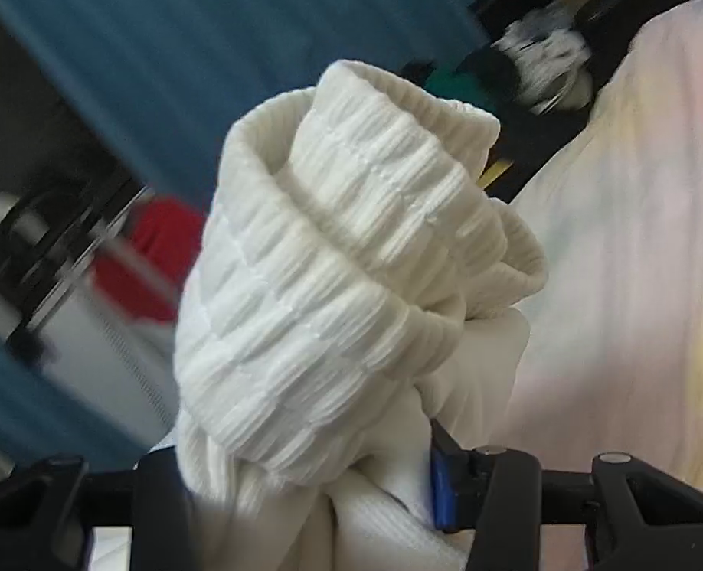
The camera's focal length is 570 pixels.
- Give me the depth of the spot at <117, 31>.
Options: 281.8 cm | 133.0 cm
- 133.0 cm
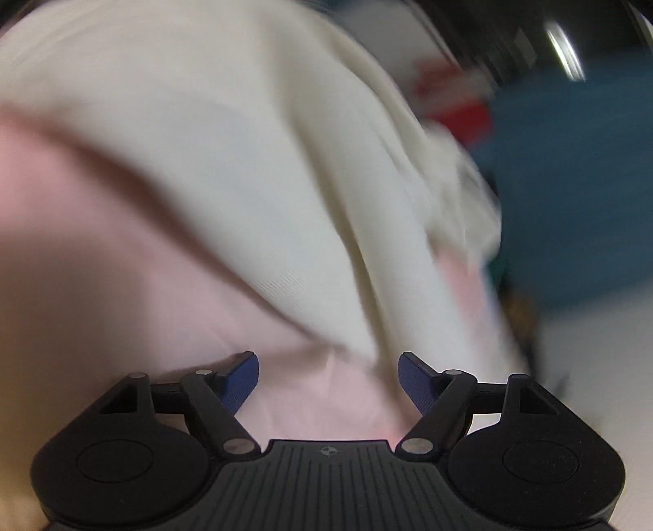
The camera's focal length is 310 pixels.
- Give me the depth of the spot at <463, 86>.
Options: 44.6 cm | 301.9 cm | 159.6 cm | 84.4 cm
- 84.4 cm
